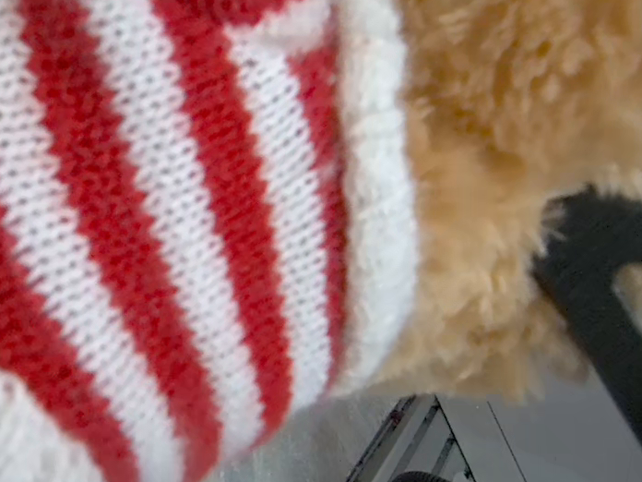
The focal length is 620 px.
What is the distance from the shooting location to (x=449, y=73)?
0.350 ft

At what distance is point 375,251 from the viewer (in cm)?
9.2

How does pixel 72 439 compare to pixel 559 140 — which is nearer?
pixel 72 439

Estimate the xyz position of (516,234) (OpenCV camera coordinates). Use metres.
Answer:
(0.030, -0.001, 0.126)

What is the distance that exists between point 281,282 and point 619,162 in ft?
0.22

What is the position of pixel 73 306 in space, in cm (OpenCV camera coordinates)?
(-2.6, 0.7, 6.4)

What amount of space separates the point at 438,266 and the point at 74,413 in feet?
0.21

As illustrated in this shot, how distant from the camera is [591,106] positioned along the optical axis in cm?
11.6

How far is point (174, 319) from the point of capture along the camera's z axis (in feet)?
0.23

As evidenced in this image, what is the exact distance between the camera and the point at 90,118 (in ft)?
0.21

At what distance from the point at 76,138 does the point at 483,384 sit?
0.365ft

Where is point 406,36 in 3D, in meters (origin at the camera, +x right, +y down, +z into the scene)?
(0.011, -0.029, 0.103)

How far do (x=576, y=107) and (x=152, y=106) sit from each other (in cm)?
7.3

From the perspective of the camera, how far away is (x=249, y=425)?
0.284ft

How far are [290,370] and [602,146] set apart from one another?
0.06 meters

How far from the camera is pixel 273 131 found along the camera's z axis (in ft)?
0.25

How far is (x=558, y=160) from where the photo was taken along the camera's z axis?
0.389 ft

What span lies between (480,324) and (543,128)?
3.8cm

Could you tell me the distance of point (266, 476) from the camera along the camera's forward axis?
40.1cm
